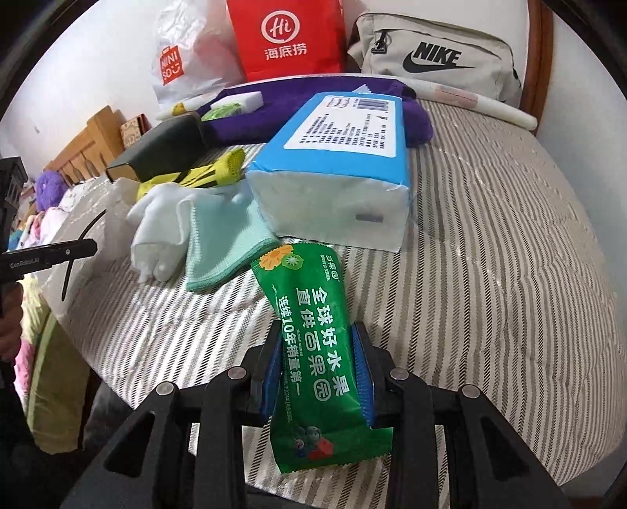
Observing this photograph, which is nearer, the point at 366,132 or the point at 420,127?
the point at 366,132

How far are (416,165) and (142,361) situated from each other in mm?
285

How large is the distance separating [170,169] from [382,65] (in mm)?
409

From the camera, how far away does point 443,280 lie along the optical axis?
13.6 cm

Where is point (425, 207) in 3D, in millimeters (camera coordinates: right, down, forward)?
(84, -46, 173)

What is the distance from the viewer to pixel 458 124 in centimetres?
27.4

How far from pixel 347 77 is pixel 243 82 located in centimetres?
29.2

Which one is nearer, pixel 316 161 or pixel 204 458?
pixel 204 458

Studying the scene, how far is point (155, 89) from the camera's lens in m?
0.396

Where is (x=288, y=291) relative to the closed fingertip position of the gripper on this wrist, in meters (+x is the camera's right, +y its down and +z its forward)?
(-0.016, -0.024, -0.011)

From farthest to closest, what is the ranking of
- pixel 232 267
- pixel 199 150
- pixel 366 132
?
pixel 199 150, pixel 232 267, pixel 366 132

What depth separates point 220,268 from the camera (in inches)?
5.98

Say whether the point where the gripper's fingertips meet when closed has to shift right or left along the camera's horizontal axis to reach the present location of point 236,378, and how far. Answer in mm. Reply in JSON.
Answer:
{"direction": "left", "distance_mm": 30}

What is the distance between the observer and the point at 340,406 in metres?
0.090

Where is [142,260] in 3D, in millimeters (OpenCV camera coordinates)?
(-121, -4, 134)

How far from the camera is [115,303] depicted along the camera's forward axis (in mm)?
152

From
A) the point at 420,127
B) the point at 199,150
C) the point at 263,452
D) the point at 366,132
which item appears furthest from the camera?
the point at 199,150

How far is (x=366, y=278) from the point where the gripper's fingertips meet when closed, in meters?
0.043

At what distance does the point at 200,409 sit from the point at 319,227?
0.117 meters

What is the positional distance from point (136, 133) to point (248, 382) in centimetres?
106.1

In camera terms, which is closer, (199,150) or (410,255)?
(410,255)

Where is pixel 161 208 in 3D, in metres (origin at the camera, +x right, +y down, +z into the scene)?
(-0.105, -0.039, 0.133)

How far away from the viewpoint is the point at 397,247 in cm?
14.4

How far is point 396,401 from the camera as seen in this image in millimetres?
68

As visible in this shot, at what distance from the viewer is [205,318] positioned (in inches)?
5.48

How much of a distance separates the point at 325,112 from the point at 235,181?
89mm

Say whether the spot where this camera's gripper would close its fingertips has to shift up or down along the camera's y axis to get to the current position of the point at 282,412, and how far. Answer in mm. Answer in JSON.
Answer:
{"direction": "down", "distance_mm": 25}
